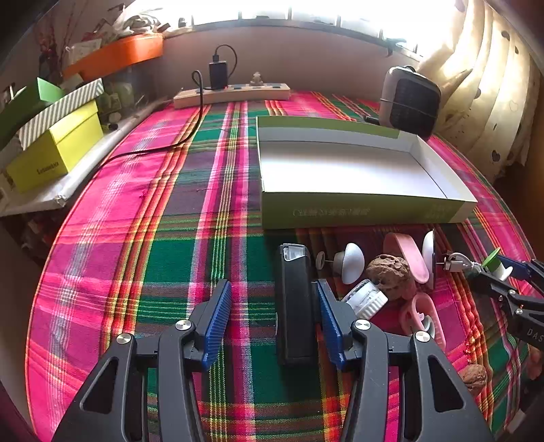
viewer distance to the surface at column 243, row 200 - 0.178 m
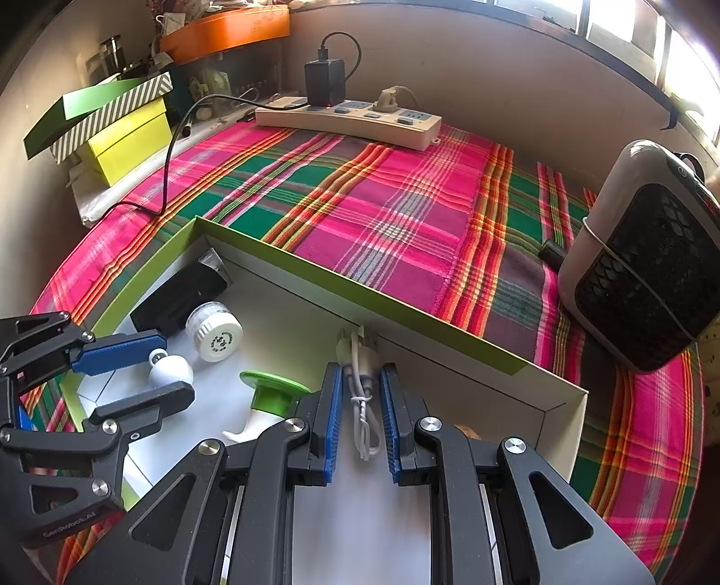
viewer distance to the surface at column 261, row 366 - 0.135 m
